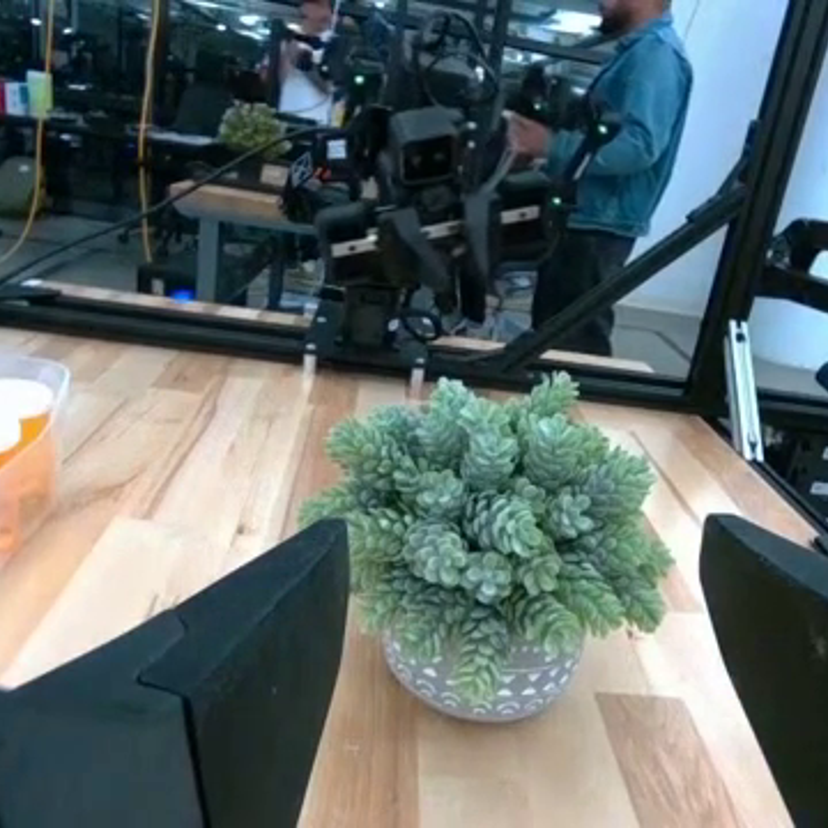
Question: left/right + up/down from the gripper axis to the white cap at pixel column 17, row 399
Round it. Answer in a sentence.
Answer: To center the white cap at pixel column 17, row 399 on the tool axis, the gripper moves 25 centimeters left and 7 centimeters down.

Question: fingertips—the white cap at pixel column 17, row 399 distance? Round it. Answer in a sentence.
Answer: The distance separating the white cap at pixel column 17, row 399 from the fingertips is 38 centimeters.

